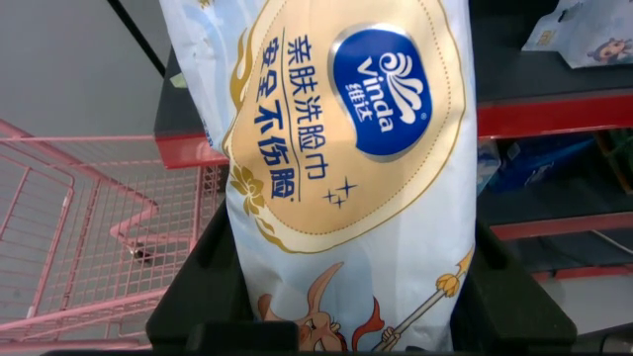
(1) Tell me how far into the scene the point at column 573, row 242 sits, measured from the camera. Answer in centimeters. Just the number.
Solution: 106.3
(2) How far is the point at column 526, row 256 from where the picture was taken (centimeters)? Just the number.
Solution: 105.5
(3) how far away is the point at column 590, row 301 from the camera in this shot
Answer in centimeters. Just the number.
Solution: 104.0
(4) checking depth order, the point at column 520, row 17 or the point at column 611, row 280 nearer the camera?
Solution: point at column 520, row 17
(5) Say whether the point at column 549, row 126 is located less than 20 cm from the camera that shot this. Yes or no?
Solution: no
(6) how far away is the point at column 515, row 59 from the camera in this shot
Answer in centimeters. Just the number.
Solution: 37.8
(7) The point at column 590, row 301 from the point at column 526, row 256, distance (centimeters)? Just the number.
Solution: 23.4
